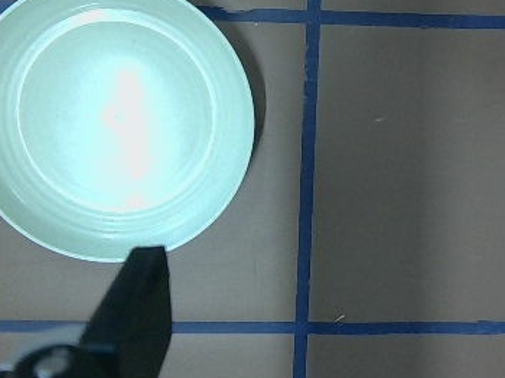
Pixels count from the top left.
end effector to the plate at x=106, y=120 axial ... 30.6 cm
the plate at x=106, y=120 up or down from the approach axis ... down
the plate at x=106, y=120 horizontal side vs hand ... left
